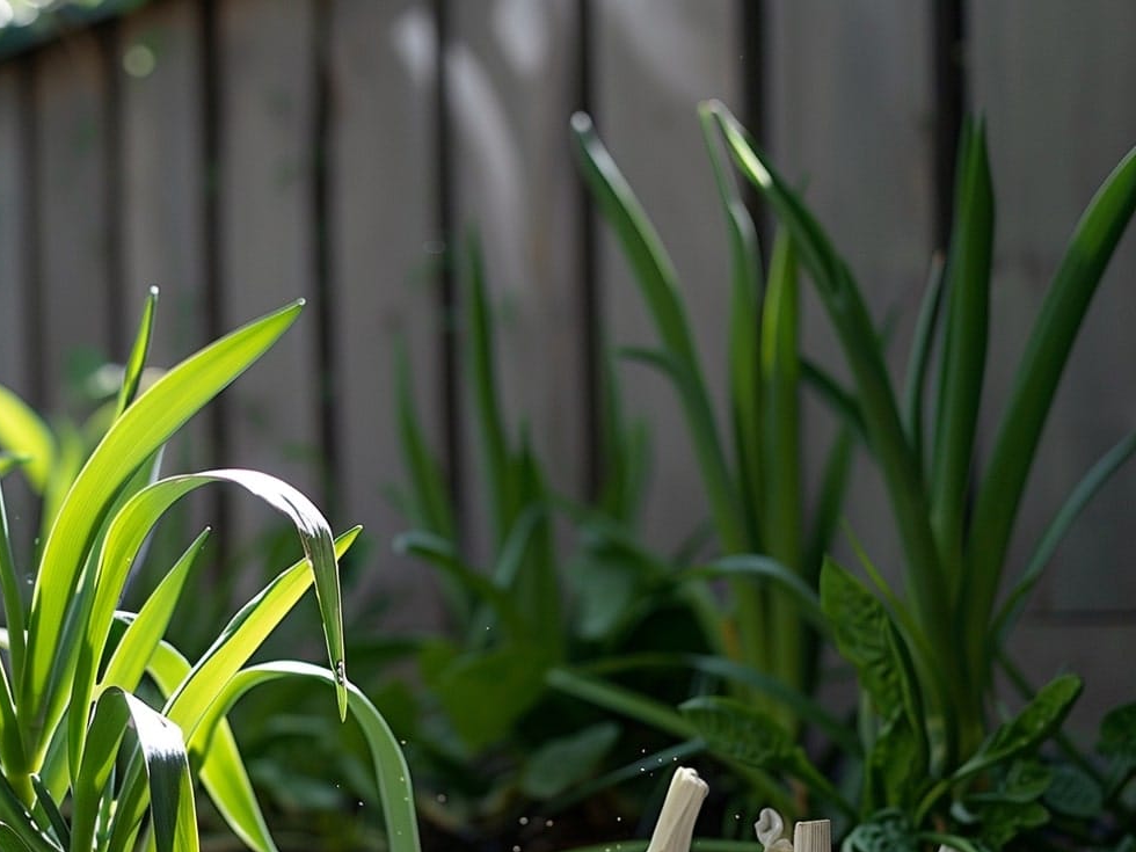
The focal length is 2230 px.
The depth of the blade-shaped leaf at 119,472 is 0.88 metres.
Between point 856,68 and the broad green leaf at 866,388, the nearer to the camera turns out to be the broad green leaf at 866,388.
Comparing the clump of green foliage at 52,681 and point 931,13, the smaller distance from the camera belongs to the clump of green foliage at 52,681.
Taking point 923,35 as the reference, point 553,119 is farther away by 0.22 metres.
The direct distance between the broad green leaf at 866,388 and the clump of green foliage at 52,681 works out to 0.42 metres.
